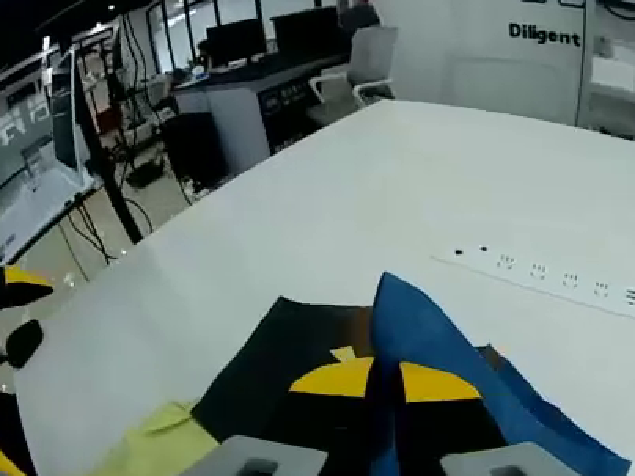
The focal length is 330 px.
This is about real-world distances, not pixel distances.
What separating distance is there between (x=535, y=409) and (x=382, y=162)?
504 mm

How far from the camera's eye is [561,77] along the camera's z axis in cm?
69.5

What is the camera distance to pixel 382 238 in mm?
436

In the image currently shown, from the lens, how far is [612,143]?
0.529 metres

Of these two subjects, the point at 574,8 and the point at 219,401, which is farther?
the point at 574,8

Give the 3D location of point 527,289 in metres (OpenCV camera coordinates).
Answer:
(0.226, 0.062, 0.308)

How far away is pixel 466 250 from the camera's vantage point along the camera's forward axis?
0.381 metres

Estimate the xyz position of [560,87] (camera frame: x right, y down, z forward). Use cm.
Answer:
(70.3, -44.6, 71.0)

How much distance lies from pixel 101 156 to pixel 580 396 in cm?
87.6

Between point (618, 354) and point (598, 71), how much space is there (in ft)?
5.714

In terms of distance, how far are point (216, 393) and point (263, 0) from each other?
14.673 feet

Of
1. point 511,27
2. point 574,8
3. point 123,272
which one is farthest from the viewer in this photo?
point 511,27

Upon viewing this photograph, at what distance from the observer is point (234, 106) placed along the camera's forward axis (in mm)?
2087

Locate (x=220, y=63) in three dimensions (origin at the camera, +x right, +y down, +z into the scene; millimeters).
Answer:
(-874, -1425, 2438)

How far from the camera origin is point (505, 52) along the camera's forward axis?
6.017 feet

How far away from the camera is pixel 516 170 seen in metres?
0.509

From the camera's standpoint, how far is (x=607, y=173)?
441 mm

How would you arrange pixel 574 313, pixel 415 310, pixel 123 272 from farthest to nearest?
pixel 123 272 → pixel 574 313 → pixel 415 310

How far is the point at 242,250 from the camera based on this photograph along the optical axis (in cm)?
47.3

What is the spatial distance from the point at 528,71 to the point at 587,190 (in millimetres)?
577

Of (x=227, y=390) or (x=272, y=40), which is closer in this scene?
(x=227, y=390)

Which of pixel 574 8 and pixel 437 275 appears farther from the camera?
pixel 574 8

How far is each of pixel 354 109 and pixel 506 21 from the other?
52.23 inches
